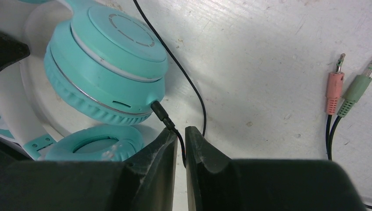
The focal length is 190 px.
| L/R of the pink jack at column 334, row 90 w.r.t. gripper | right |
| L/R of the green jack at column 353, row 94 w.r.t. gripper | right |
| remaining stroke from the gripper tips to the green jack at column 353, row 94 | 15 mm |
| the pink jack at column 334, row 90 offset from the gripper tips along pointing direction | 19 mm |
